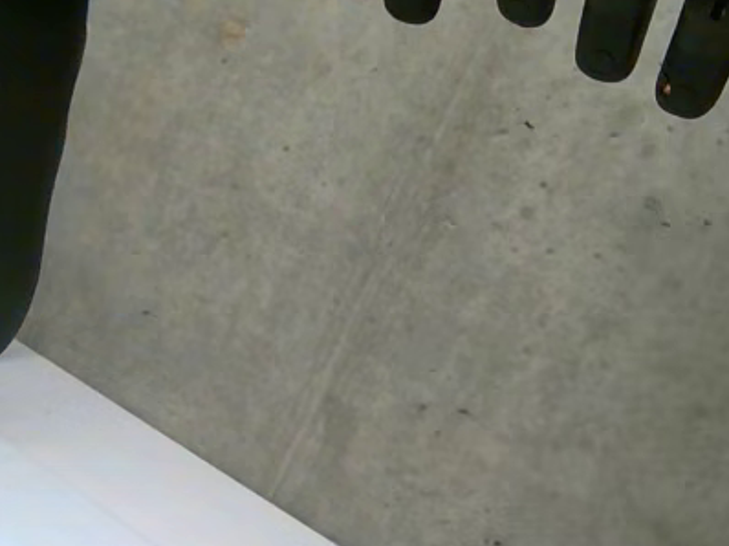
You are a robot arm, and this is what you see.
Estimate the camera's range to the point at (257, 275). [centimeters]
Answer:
72.6cm.
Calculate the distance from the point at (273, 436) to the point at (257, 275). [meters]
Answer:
0.159m.
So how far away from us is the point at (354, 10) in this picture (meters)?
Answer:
0.713m.
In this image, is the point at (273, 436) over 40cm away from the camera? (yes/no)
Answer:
Yes.
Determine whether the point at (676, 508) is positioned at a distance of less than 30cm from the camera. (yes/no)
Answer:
No.
